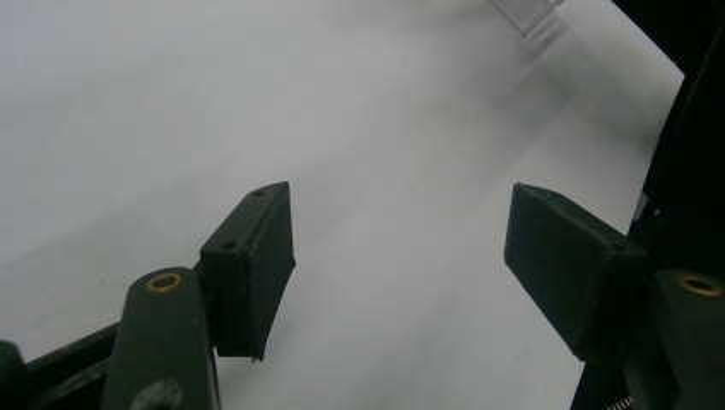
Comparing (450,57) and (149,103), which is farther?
(450,57)

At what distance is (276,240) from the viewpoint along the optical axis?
0.091 metres

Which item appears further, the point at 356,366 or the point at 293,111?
the point at 293,111

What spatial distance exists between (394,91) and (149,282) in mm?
189

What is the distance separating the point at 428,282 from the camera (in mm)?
182

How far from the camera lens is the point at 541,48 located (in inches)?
13.00

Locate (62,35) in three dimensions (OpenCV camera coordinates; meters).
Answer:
(-0.128, -0.073, 0.157)

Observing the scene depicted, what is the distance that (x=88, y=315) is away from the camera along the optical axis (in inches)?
4.82

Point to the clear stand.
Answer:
(524, 12)

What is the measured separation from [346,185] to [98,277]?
0.353 ft

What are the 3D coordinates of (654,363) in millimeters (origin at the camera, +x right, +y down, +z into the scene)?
(52, 28, 66)

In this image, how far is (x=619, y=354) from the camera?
2.96 inches

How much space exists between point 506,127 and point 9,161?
265 mm

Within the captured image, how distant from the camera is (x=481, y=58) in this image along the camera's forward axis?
0.930ft

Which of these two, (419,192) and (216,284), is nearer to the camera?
(216,284)

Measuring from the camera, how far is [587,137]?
301 millimetres

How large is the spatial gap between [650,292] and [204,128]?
0.167 meters

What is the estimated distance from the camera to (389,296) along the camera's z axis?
6.72 inches
